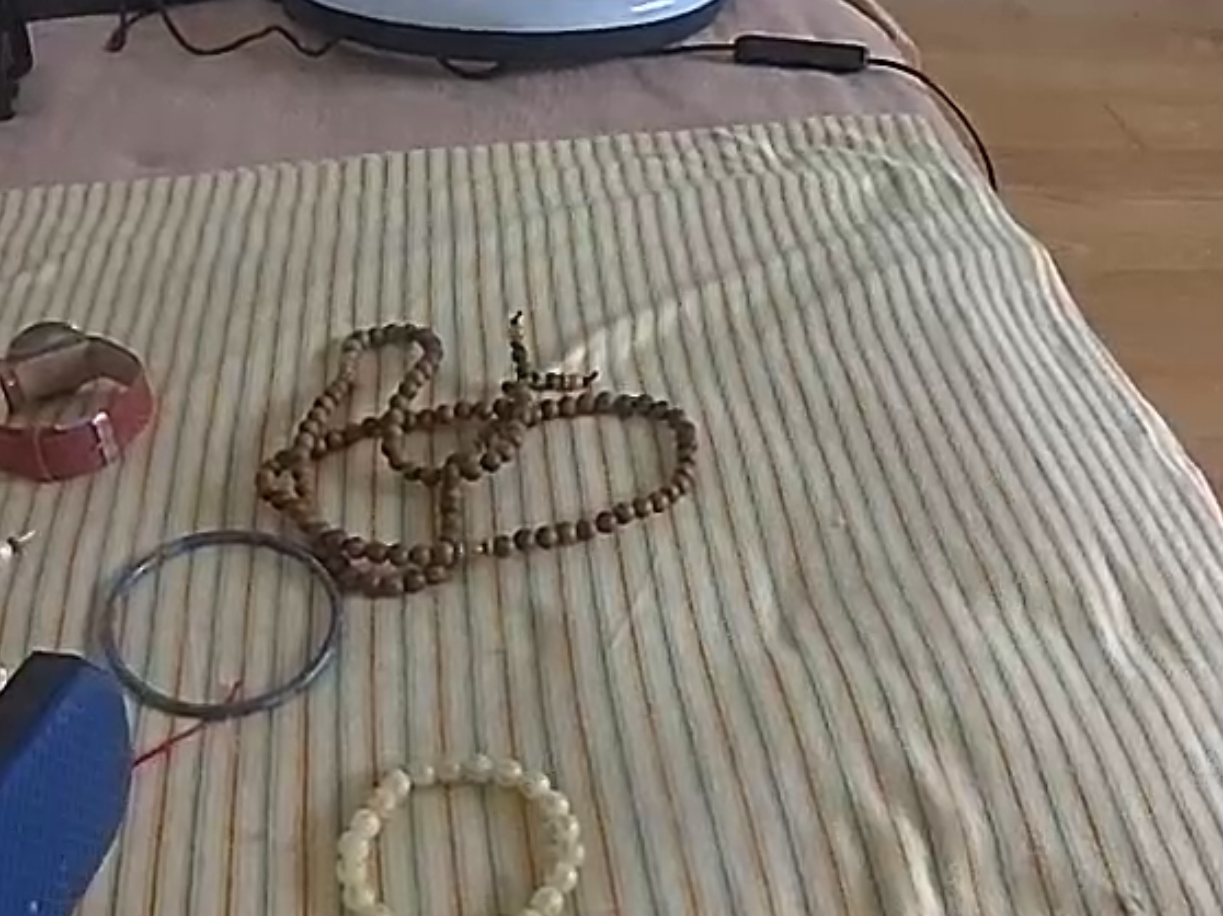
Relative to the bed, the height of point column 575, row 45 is 0.019m.
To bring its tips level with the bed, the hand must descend 0.193m.
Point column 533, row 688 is 0.000m above the bed.
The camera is 0.294m above the bed.
